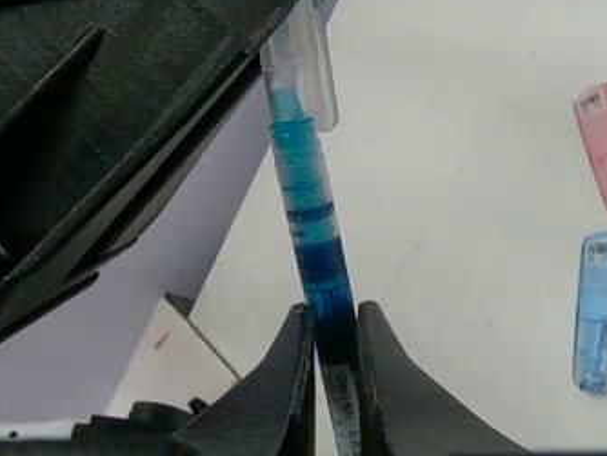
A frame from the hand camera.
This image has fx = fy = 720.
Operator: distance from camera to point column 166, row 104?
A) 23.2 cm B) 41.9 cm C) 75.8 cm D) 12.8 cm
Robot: D)
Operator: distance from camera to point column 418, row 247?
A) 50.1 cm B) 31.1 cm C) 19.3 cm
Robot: A)
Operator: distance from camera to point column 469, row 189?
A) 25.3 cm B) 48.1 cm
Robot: B)
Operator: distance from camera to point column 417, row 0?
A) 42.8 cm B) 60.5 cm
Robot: B)
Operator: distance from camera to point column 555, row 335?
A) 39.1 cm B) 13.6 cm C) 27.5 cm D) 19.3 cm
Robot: A)
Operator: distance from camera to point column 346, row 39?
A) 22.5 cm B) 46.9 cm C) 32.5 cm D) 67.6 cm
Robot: D)
